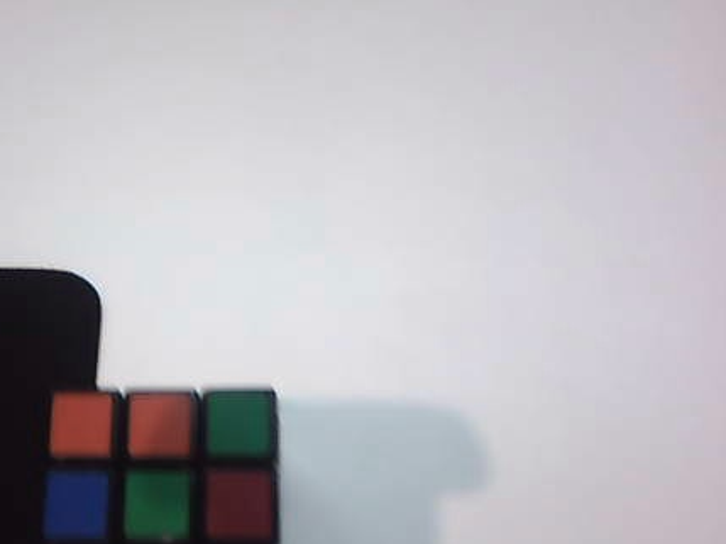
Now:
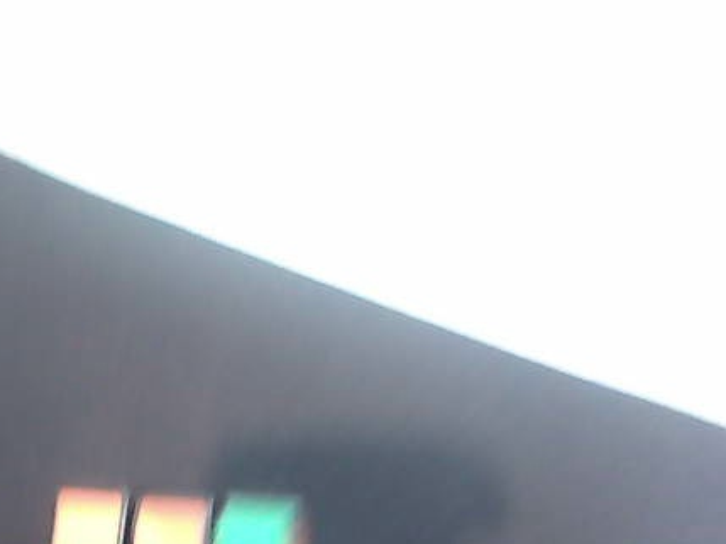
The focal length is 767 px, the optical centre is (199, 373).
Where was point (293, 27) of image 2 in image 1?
out of view
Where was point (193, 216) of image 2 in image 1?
out of view
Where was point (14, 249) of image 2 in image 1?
out of view
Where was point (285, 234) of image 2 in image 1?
out of view
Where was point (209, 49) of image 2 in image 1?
out of view
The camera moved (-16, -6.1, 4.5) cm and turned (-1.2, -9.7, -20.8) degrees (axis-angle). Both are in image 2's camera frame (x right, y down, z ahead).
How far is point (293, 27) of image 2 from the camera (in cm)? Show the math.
Same point in image 1: out of view, so can't triangulate
Depth by eye ≈ 27.8 cm
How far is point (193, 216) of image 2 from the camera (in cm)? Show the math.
Same point in image 1: out of view, so can't triangulate
Depth by eye ≈ 26.4 cm
